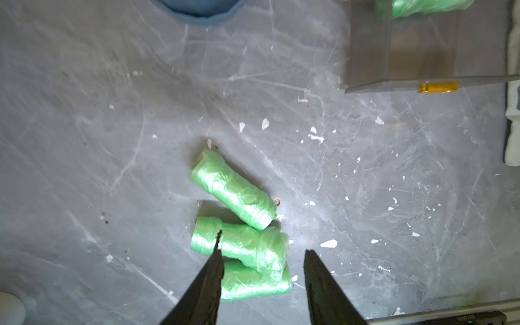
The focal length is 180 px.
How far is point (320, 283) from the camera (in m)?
0.071
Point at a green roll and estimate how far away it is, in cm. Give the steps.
Position in the image: (246, 200)
Endpoints: (197, 161), (272, 220)
Size in the image = √((272 - 197)² + (220 - 161)²) = 95 px
Physical size ≈ 10.6 cm
Distance = focal length · physical size / size in the image = 180 · 10.6 / 95 = 20.1 cm
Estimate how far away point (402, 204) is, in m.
0.284
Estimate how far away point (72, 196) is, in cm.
19.8
